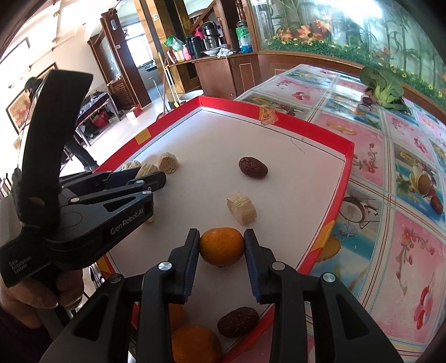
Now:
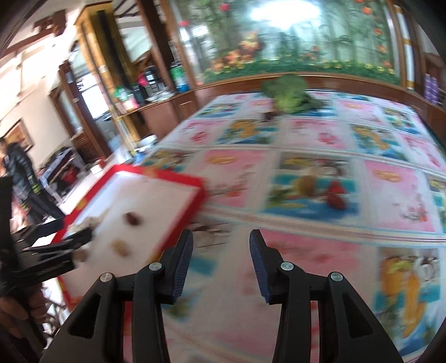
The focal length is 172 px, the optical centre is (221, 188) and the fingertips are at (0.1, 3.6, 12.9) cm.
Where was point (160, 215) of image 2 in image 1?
[294, 171]
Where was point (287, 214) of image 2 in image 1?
[412, 205]
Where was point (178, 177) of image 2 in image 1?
[317, 129]
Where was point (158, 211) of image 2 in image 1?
[288, 166]
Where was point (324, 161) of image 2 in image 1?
[423, 165]
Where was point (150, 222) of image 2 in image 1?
[279, 177]
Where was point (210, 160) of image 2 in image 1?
[328, 125]
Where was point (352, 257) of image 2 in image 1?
out of view
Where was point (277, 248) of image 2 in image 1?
[411, 235]
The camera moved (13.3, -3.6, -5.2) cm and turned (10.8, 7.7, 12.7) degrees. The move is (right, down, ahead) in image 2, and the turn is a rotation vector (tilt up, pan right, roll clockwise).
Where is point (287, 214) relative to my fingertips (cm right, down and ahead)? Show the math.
Match in image 1: (412, 205)
Lens distortion: too large to triangulate
Depth ≈ 17.9 cm
Right of the camera ≈ 7.4 cm
Down from the camera ≈ 2.8 cm
Offset = (right, down, depth) - fingertips = (7.4, 2.8, 17.9) - (0.1, 3.6, 12.9) = (7.3, -0.8, 5.0) cm
Would the fingertips close on that exact spot? no
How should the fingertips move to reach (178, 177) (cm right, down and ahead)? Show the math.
Match in image 1: (317, 129)
Lens distortion: too large to triangulate
Depth ≈ 24.5 cm
Right of the camera = (x - centre x) · depth / focal length = (178 - 221) · 24.5 / 172 = -6.1 cm
Down from the camera = (y - centre y) · depth / focal length = (177 - 188) · 24.5 / 172 = -1.6 cm
Offset = (right, down, depth) - fingertips = (-6.1, -1.6, 24.5) - (0.1, 3.6, 12.9) = (-6.2, -5.2, 11.6) cm
Would the fingertips close on that exact spot? no
